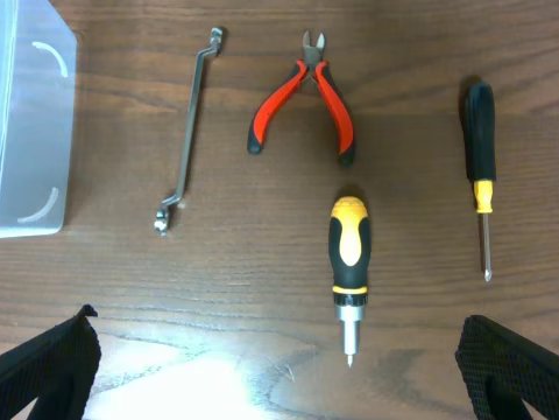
How far from the camera would you say the spot at pixel column 93, row 30 is? No need to be exact. About 303 mm.
Would you say the spot at pixel column 480, row 356 lies more than 40 mm from where the camera is? (yes/no) yes
How far away does the spot at pixel column 143, row 368 sit from the point where this was shot? No need to be exact. Its depth is about 275 mm.
